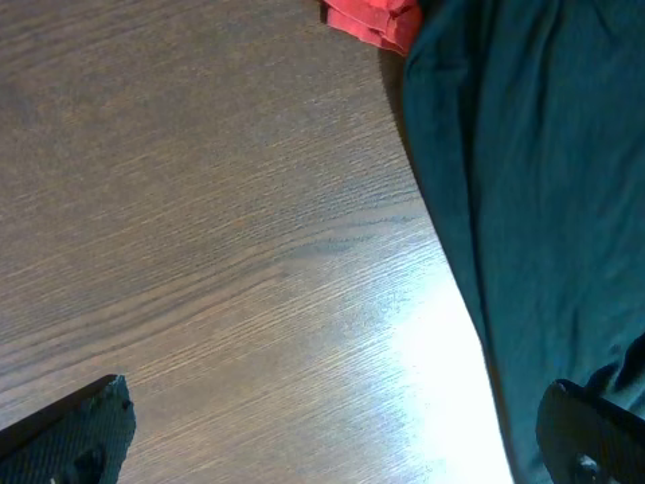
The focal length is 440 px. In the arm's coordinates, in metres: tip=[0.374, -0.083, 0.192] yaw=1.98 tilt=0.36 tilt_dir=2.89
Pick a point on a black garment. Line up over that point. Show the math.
Black garment: at (612, 300)
Spot straight below the gripper: (266, 250)
Gap right in the picture ≈ 0.264 m
Gap up in the picture ≈ -0.046 m
Picture right, in the arm's axes = (cos(yaw), sin(yaw)) = (cos(1.98), sin(1.98)) = (-0.398, 0.917)
Picture up, in the arm's axes = (-sin(yaw), cos(yaw)) = (-0.917, -0.398)
Move = gap right * picture right + gap up * picture up = 0.264 * (-0.398, 0.917) + (-0.046) * (-0.917, -0.398) = (-0.063, 0.260) m
Goal = tip + move = (0.374, -0.083) + (-0.063, 0.260) = (0.311, 0.177) m
Length of the move = sqrt((-0.063)^2 + 0.260^2) = 0.268 m
Lined up before moving (within 0.02 m)? 0.268 >= 0.02, so no
